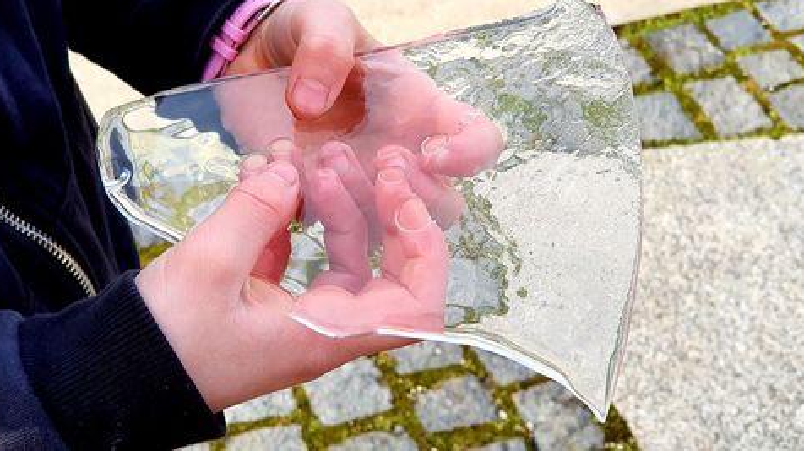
Depth of point [132, 139] from the viewer? Answer in centimeters. Format: JSON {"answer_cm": 88.1}
If I'm looking through this camera, how far away is the thin ice shard at [516, 210]? Answer in centimeters. Format: JSON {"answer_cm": 81.6}
In this picture, how far from the camera is point [347, 97]? Answer in centimeters. Format: JSON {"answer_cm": 88.6}
What distance is point [58, 203] from the camera at? Answer in centimeters. Format: JSON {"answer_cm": 90.1}
How far away from the viewer does point [178, 198] sit? Answer in centimeters. Format: JSON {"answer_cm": 86.5}
Using depth, how far is the thin ice shard at [516, 210] from point [58, 203]? Answer in centimeters. Format: JSON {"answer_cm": 24.9}
how far between point [178, 198] and point [347, 97]
Answer in centimeters. Format: JSON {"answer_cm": 10.1}
